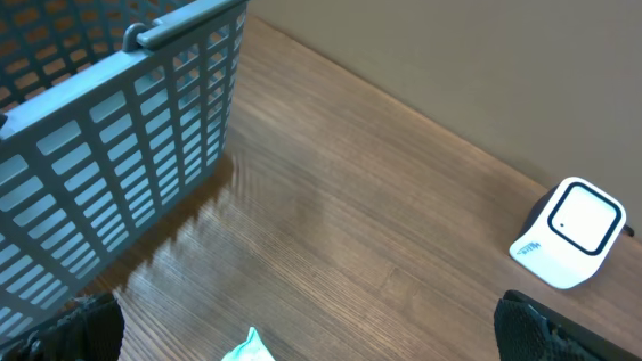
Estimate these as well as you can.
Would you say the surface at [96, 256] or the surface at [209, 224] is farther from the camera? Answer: The surface at [209, 224] is further.
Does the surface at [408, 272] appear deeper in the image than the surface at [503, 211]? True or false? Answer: False
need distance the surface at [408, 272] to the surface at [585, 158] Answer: Best guess: 31.8 cm.
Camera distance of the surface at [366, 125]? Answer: I'd say 61.2 cm.
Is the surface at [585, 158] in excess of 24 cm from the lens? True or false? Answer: True
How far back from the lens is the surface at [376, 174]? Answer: 55.9 cm.
